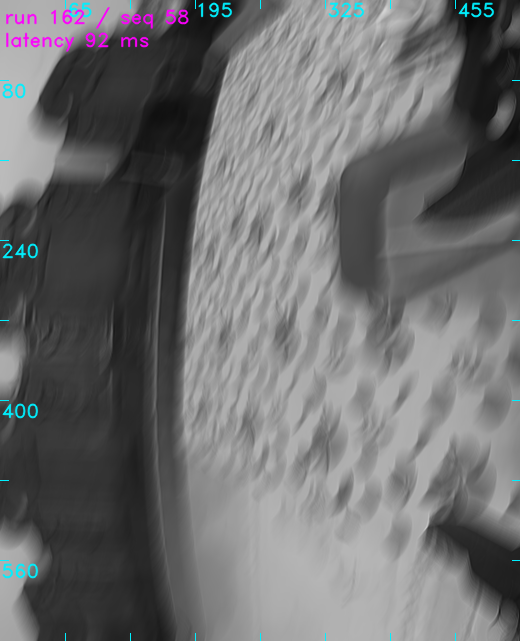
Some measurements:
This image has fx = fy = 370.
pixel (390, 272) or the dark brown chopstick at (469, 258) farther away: pixel (390, 272)
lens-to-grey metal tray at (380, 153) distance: 25.2 cm
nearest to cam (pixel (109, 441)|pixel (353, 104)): pixel (353, 104)
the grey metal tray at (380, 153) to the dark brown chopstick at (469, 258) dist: 10.5 cm
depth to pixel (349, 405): 30.7 cm
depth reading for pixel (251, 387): 44.4 cm
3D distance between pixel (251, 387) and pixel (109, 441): 94.4 cm
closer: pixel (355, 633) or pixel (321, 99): pixel (355, 633)
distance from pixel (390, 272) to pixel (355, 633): 35.6 cm
